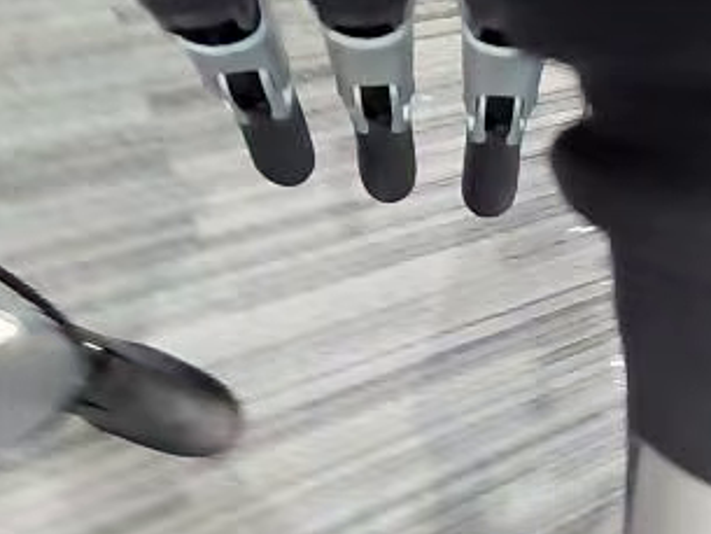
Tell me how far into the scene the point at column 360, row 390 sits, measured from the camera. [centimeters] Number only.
61.6
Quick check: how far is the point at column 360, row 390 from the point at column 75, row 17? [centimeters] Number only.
37.0
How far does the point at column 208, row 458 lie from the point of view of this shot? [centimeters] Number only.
58.7
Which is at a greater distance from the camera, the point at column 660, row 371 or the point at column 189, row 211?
point at column 189, row 211
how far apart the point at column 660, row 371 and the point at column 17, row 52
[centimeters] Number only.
62.9
